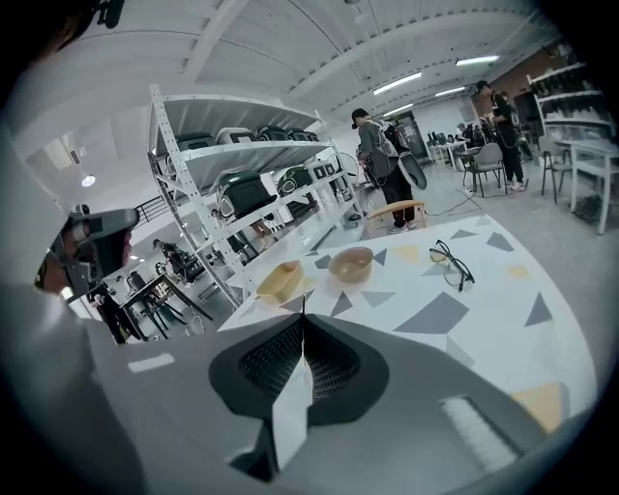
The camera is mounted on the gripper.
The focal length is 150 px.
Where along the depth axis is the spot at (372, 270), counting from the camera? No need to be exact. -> Approx. 35 centimetres.
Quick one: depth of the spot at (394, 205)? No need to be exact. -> Approx. 90 centimetres.
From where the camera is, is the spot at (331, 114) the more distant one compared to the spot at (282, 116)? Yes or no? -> Yes.
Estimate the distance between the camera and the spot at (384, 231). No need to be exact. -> Approx. 197 centimetres.
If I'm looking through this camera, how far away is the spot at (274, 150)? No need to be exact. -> Approx. 106 centimetres.
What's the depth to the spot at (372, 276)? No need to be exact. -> Approx. 32 centimetres.
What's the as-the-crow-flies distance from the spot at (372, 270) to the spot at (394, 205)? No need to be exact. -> Approx. 77 centimetres.
